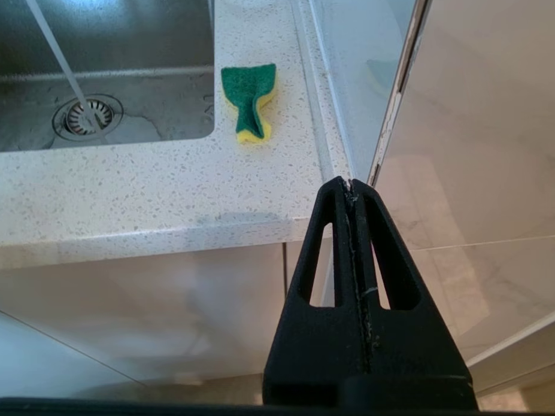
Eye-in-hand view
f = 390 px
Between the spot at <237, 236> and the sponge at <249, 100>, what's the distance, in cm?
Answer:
13.8cm.
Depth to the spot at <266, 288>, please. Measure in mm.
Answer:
439mm.
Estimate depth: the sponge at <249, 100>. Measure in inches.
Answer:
15.0in.
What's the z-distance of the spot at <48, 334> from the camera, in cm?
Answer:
49.0cm.
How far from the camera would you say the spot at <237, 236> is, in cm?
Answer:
33.6cm.
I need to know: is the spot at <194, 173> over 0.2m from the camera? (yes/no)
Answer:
Yes.
